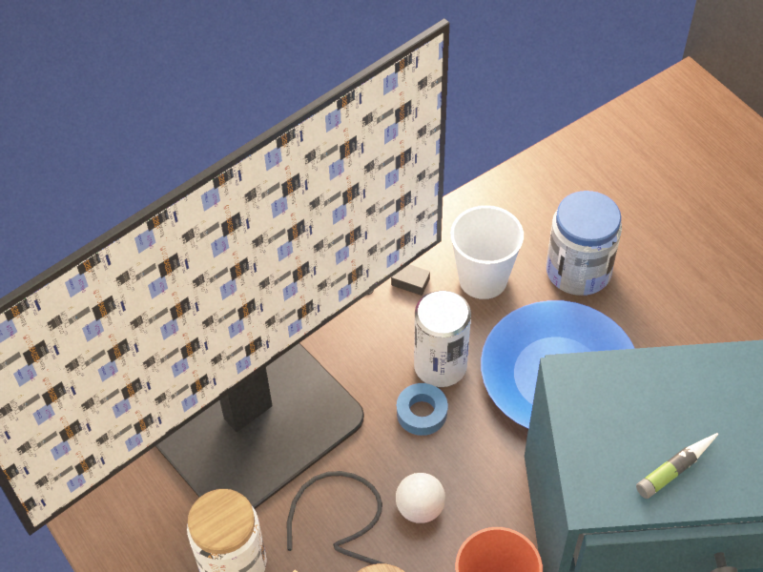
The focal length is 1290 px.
1. Please determine how far apart the monitor at pixel [225, 301] and the ball at pixel [420, 498] are. [feet] Leave out the unit.
1.1
2. Give me the range from the camera to pixel [211, 67]. [feet] Leave out the unit.
10.2
3. how far pixel [581, 188] from the jar at pixel [584, 242]
[feet] Leave out the unit.
0.7
4. Is the jar at pixel [584, 242] further away from the camera than pixel [121, 204]?
No.
5. Judging from the image, how far is the can at pixel [442, 337] from pixel [248, 547]? [feet] Leave out the unit.
1.1
6. how far apart pixel [121, 204] and pixel [211, 67]
[feet] Leave out the unit.
1.5
7. What depth would a depth sensor at the camera report for the monitor at pixel [225, 301]? [feet] Leave out the unit.
4.3
